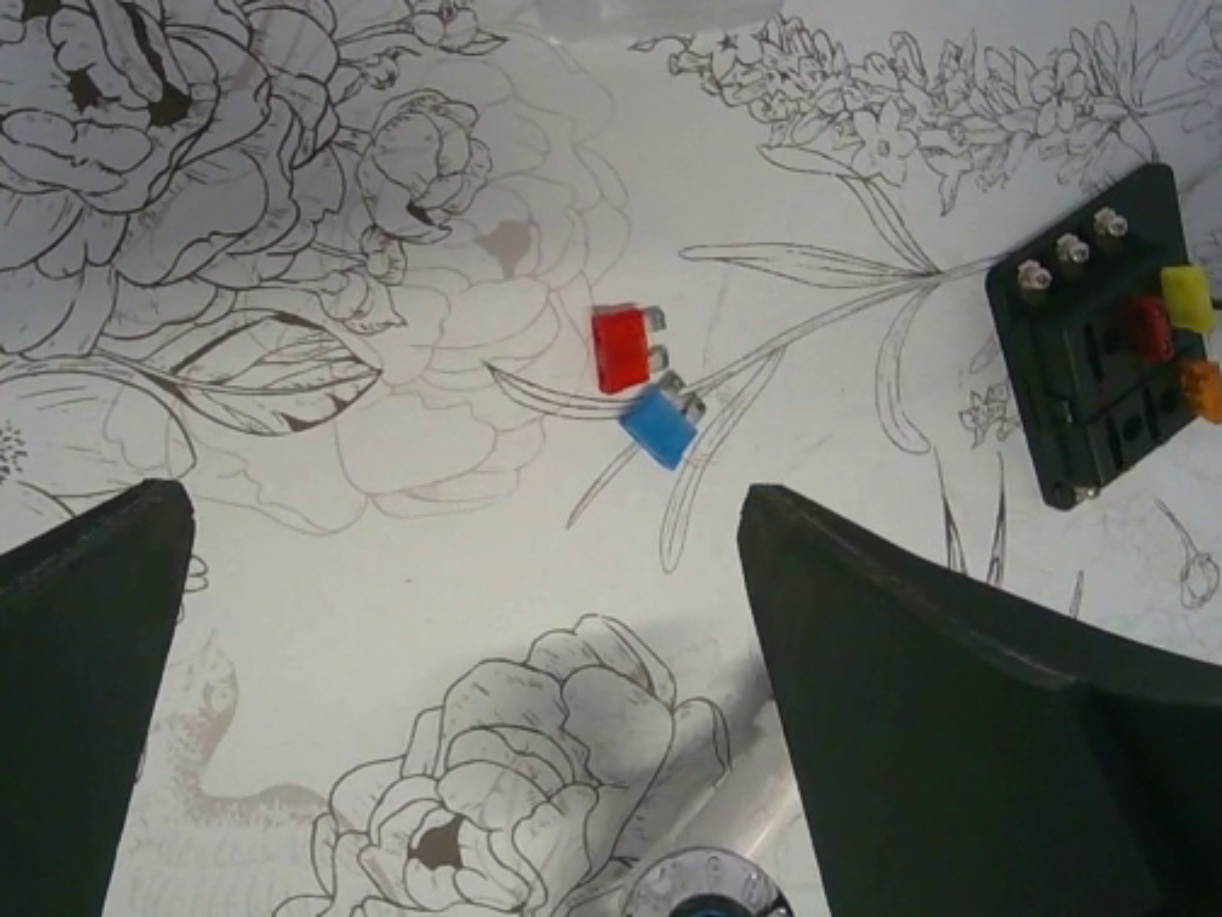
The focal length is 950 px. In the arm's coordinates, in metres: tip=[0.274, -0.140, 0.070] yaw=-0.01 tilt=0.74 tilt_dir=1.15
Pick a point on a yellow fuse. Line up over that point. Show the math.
Yellow fuse: at (1186, 287)
Where the gripper would land: (343, 409)
Error right in the image ≈ 0.227 m
Error up in the image ≈ 0.021 m
Image right, in the arm's axes = (cos(yaw), sin(yaw)) = (cos(-0.01), sin(-0.01)) = (1.000, -0.010)
Image up, in the arm's axes = (-sin(yaw), cos(yaw)) = (0.010, 1.000)
Move = error right · image right + error up · image up = 0.227 · (1.000, -0.010) + 0.021 · (0.010, 1.000) = (0.227, 0.019) m
Goal = tip + move = (0.274, -0.140) + (0.227, 0.019) = (0.501, -0.121) m
Distance to move = √(0.227² + 0.019²) = 0.228 m
Lined up before the move (within 0.02 m)? 0.228 ≥ 0.02, so no
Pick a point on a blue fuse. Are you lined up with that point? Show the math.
Blue fuse: at (658, 420)
Where the gripper would land: (343, 409)
Error right in the image ≈ 0.078 m
Error up in the image ≈ -0.009 m
Image right, in the arm's axes = (cos(yaw), sin(yaw)) = (cos(-0.01), sin(-0.01)) = (1.000, -0.010)
Image up, in the arm's axes = (-sin(yaw), cos(yaw)) = (0.010, 1.000)
Move = error right · image right + error up · image up = 0.078 · (1.000, -0.010) + (-0.009) · (0.010, 1.000) = (0.078, -0.010) m
Goal = tip + move = (0.274, -0.140) + (0.078, -0.010) = (0.352, -0.150) m
Distance to move = √(0.078² + (-0.010)²) = 0.079 m
Lined up (within 0.02 m)? 0.079 ≥ 0.02, so no
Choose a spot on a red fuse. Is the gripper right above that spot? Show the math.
Red fuse: at (621, 328)
Where the gripper would land: (343, 409)
Error right in the image ≈ 0.067 m
Error up in the image ≈ 0.015 m
Image right, in the arm's axes = (cos(yaw), sin(yaw)) = (cos(-0.01), sin(-0.01)) = (1.000, -0.010)
Image up, in the arm's axes = (-sin(yaw), cos(yaw)) = (0.010, 1.000)
Move = error right · image right + error up · image up = 0.067 · (1.000, -0.010) + 0.015 · (0.010, 1.000) = (0.067, 0.014) m
Goal = tip + move = (0.274, -0.140) + (0.067, 0.014) = (0.341, -0.126) m
Distance to move = √(0.067² + 0.014²) = 0.068 m
Lined up (within 0.02 m)? 0.068 ≥ 0.02, so no
